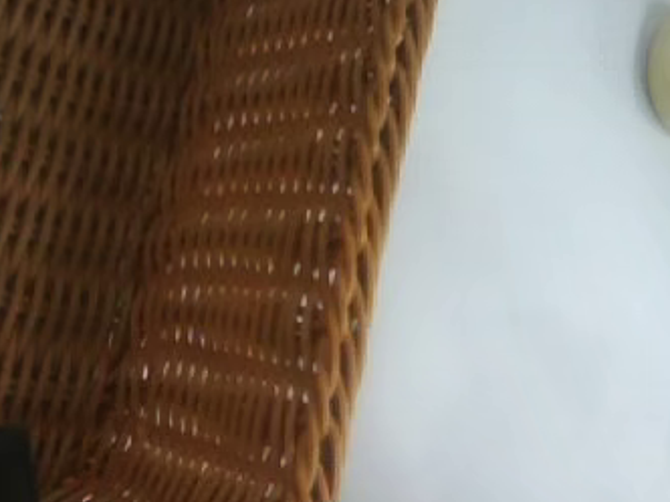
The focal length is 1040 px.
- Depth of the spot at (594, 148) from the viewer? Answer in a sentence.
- The distance between the lens and the spot at (594, 148) is 44.5 centimeters.
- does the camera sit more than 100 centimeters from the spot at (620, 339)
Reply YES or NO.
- NO.
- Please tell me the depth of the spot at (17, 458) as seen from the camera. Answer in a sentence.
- In this image, the depth of the spot at (17, 458) is roughly 11.8 centimeters.
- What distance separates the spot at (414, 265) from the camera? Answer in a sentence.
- The range from the camera to the spot at (414, 265) is 38.9 centimeters.
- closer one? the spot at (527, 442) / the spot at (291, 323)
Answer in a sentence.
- Of the spot at (527, 442) and the spot at (291, 323), nearest the camera position is the spot at (291, 323).
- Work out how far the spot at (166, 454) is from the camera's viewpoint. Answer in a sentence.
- From where the picture was taken, the spot at (166, 454) is about 29.2 centimeters away.
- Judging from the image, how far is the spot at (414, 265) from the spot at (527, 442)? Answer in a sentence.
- The spot at (414, 265) and the spot at (527, 442) sit about 9.5 centimeters from each other.
